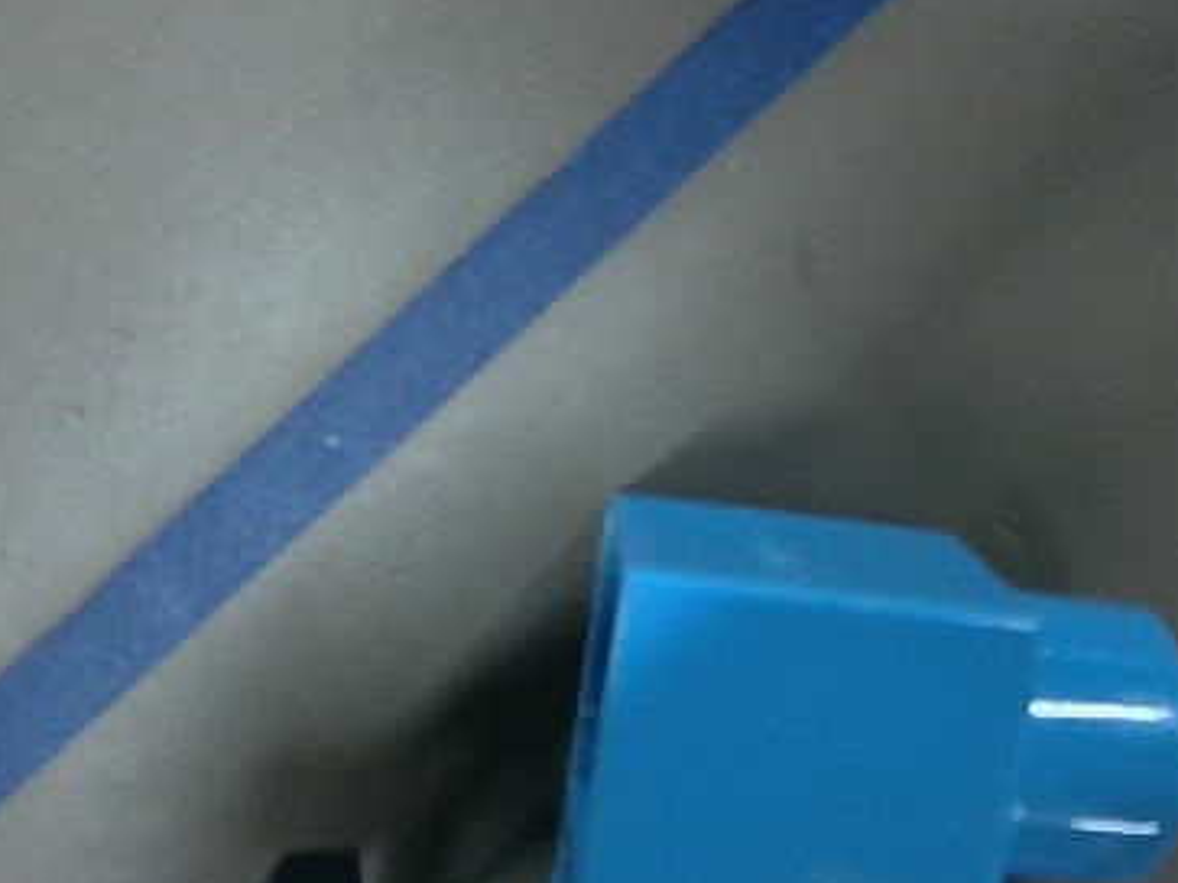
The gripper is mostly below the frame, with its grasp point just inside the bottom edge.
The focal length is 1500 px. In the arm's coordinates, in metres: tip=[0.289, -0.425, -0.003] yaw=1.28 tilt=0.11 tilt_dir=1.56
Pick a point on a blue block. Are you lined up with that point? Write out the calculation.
Blue block: at (842, 732)
Going straight down, the gripper lands at: (832, 873)
Gap right in the image ≈ -0.005 m
Gap up in the image ≈ 0.026 m
Image right, in the arm's axes = (cos(yaw), sin(yaw)) = (cos(1.28), sin(1.28)) = (0.287, 0.958)
Image up, in the arm's axes = (-sin(yaw), cos(yaw)) = (-0.958, 0.287)
Move = gap right × image right + gap up × image up = -0.005 × (0.287, 0.958) + 0.026 × (-0.958, 0.287) = (-0.026, 0.003) m
New position = tip + move = (0.289, -0.425) + (-0.026, 0.003) = (0.263, -0.422) m
Length of the move = √((-0.026)² + 0.003²) = 0.026 m
Lined up (within 0.02 m)? 0.026 ≥ 0.02, so no
